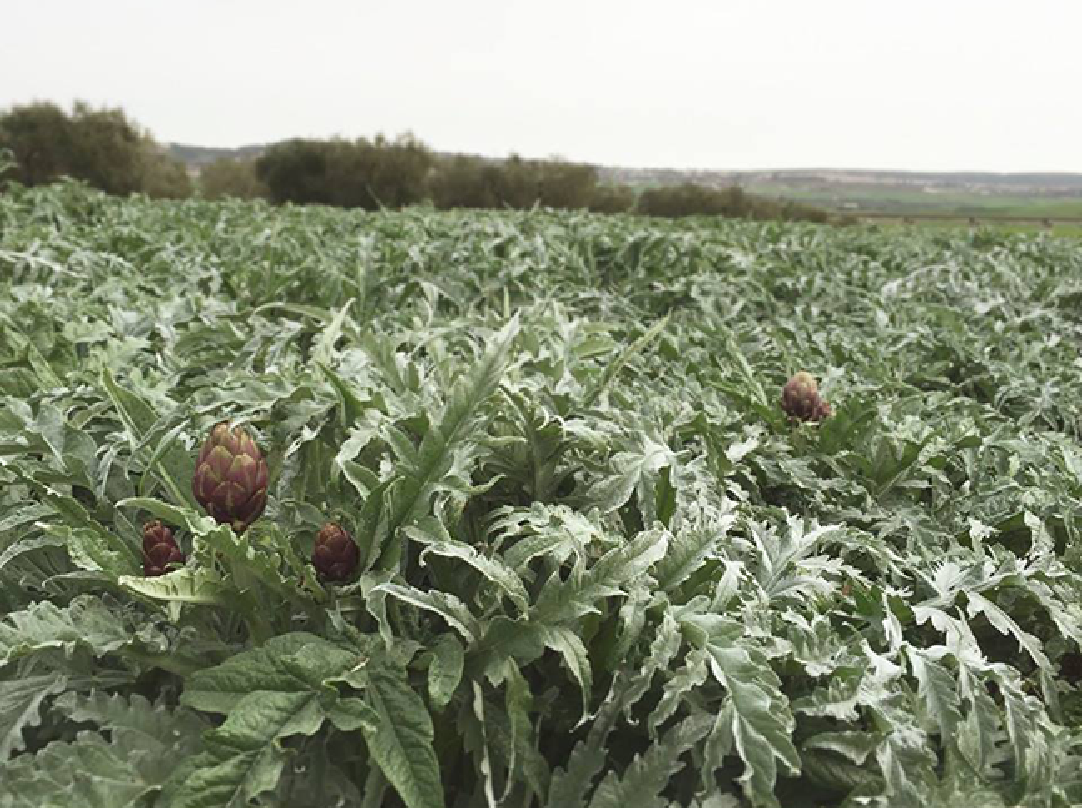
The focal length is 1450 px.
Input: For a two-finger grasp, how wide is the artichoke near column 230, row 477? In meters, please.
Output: 0.073 m
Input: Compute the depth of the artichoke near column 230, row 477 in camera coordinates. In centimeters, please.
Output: 144.7 cm
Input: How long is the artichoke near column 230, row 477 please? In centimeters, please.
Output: 11.0 cm
